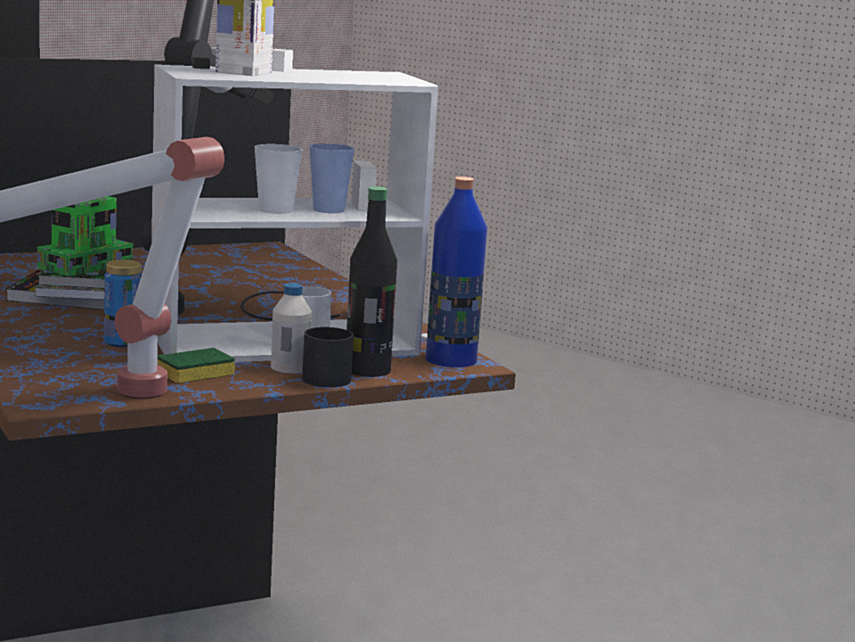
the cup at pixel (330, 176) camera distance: 2.43 meters
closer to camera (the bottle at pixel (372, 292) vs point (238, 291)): the bottle at pixel (372, 292)
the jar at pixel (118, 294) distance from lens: 2.41 meters
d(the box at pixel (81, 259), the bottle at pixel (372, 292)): 0.63 meters
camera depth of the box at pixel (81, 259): 2.65 meters
